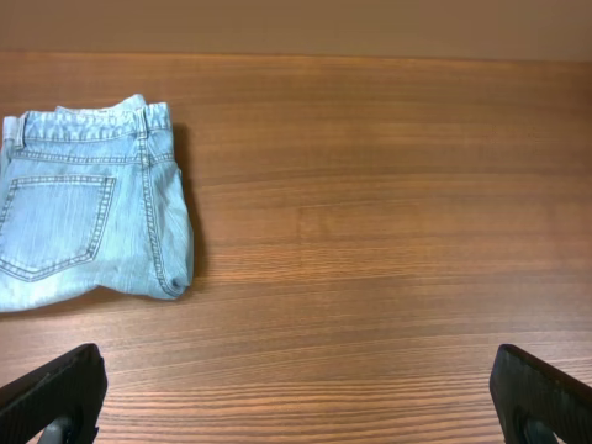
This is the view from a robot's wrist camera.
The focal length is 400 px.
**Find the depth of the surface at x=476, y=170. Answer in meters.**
0.596 meters.

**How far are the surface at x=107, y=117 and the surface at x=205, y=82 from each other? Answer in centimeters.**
16.2 centimeters.

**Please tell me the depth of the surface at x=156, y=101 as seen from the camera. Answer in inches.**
23.5 inches.

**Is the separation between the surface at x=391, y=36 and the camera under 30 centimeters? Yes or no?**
No.

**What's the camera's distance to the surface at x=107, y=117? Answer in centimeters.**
53.0 centimeters.

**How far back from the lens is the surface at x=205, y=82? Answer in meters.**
0.621 meters.

